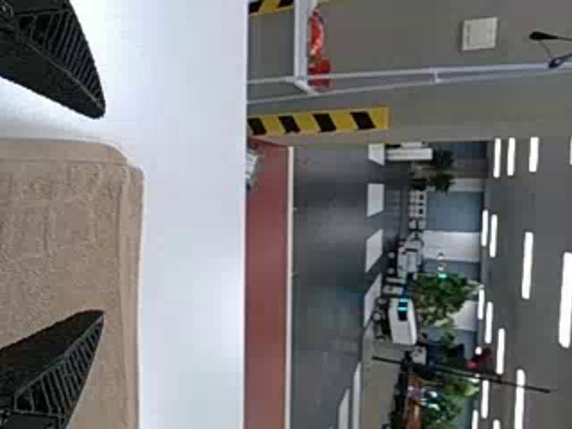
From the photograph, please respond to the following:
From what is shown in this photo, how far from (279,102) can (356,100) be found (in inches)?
15.47

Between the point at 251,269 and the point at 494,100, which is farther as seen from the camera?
the point at 251,269

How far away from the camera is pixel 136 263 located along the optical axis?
30.3cm

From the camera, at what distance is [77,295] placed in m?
0.25

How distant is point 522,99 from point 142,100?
176.9 centimetres

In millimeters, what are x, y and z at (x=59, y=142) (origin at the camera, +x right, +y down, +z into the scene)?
(-141, -45, 231)

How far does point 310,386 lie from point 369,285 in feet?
10.77

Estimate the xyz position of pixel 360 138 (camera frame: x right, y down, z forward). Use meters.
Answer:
(0.432, -0.449, 2.318)

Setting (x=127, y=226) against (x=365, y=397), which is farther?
(x=365, y=397)

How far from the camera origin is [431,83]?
1631 mm

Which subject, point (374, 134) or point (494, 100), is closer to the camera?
point (494, 100)

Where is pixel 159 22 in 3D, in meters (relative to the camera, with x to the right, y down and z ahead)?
(-0.106, -0.162, 0.317)

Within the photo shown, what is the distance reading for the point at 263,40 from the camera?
2.04 meters

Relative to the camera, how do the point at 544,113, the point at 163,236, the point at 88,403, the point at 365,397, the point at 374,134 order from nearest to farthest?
the point at 88,403 → the point at 163,236 → the point at 544,113 → the point at 374,134 → the point at 365,397

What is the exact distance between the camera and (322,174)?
4.06 meters

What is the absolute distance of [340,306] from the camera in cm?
495.4

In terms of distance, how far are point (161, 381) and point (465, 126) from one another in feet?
6.24

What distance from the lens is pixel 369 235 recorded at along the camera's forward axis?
22.199ft

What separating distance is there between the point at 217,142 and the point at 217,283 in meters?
0.15

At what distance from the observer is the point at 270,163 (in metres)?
2.69

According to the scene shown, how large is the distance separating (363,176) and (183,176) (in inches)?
234.97

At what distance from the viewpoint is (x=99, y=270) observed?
0.27 metres

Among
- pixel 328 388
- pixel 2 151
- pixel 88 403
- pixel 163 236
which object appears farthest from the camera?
pixel 328 388
